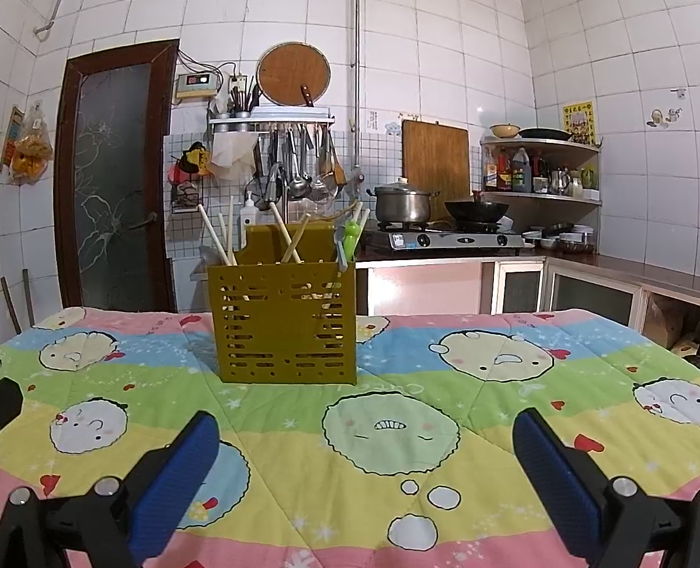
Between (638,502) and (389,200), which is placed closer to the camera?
(638,502)

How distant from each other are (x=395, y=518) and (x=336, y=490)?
1.84 inches

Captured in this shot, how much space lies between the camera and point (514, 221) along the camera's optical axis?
210.6 centimetres

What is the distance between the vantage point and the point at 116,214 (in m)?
1.47

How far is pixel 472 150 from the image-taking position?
77.88 inches

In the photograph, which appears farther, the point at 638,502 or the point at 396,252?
the point at 396,252

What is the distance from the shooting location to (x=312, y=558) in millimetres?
155

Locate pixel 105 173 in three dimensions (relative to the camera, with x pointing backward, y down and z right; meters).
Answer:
(-1.415, -0.561, -1.201)

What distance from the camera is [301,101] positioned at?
162.1 cm

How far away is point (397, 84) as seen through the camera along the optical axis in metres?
1.76

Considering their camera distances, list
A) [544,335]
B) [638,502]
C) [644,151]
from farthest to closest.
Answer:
[644,151] → [544,335] → [638,502]

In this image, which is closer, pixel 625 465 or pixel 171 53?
pixel 625 465

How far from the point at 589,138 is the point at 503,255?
3.701 ft

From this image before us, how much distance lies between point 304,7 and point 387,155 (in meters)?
0.99

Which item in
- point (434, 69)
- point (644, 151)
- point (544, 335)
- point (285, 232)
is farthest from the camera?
point (434, 69)

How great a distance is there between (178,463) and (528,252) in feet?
6.12

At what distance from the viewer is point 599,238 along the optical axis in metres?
1.75

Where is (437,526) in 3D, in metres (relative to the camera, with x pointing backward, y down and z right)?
(-0.173, 0.143, 0.051)

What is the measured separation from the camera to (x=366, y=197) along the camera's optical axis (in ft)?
5.92

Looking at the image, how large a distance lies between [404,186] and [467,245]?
36.8 centimetres

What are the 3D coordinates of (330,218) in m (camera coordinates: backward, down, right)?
(-1.717, -0.317, -0.096)

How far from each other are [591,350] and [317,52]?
5.990 ft

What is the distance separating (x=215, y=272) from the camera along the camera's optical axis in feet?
1.15
